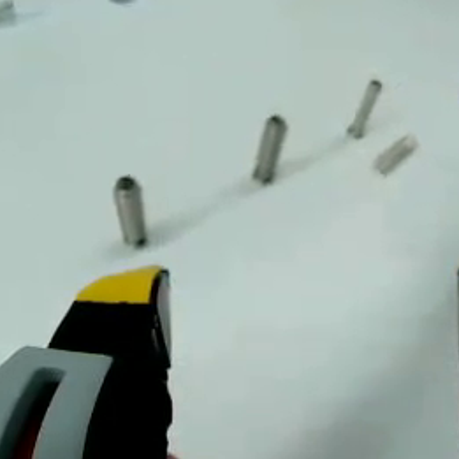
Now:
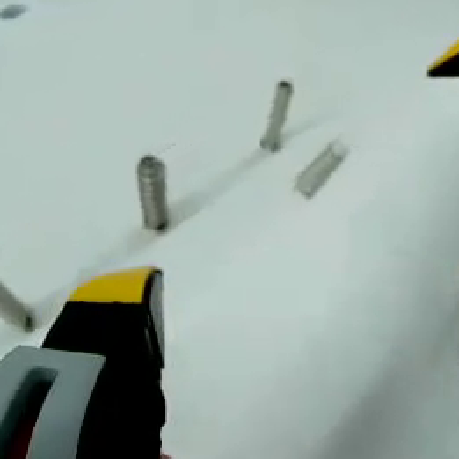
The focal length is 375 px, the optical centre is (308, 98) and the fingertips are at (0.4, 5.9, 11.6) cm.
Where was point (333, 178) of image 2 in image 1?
[404, 165]
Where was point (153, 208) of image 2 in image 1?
[268, 161]
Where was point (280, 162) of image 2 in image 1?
[362, 147]
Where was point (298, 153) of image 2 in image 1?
[377, 141]
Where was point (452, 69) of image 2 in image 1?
out of view
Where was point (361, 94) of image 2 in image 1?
[428, 103]
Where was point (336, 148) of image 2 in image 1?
[408, 141]
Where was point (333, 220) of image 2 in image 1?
[401, 202]
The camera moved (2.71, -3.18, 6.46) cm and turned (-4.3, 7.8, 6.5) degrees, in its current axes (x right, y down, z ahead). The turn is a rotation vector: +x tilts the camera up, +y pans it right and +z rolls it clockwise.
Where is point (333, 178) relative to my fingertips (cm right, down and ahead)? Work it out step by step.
Same point in image 1: (404, 165)
Lens distortion: small
With the camera's turn undone = (404, 165) rotated by (4.3, -7.8, -6.5) degrees = (356, 127)
Disparity in y = 127 - 178 = -51 px
Pixels from centre = 127 - 98 = 29 px
Depth = (focal length × move down - pixels from centre × move ahead) / disparity = (375 × (-3.18) - 29 × 6.46) / (-51) = (-1192.5 - 187.34) / (-51) = -1379.84 / (-51) = 27.1 cm
Right of the camera = (x - centre x) × depth / focal length = (333 - 308) × 27.1 / 375 = 1.8 cm
Down from the camera = (y - centre y) × depth / focal length = (178 - 98) × 27.1 / 375 = 5.8 cm
Offset = (right, down, depth) - fingertips = (1.8, 5.8, 27.1) - (0.4, 5.9, 11.6) = (1.4, -0.1, 15.5) cm
Would the fingertips close on that exact spot? no
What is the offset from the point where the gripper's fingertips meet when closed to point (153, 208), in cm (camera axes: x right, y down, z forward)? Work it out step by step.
Same point in image 1: (268, 161)
Lens distortion: too large to triangulate
Estimated depth ≈ 19.1 cm
Right of the camera ≈ -8.7 cm
Down from the camera ≈ 6.2 cm
Offset = (right, down, depth) - fingertips = (-8.7, 6.2, 19.1) - (0.4, 5.9, 11.6) = (-9.1, 0.3, 7.5) cm
Would the fingertips close on that exact spot? no
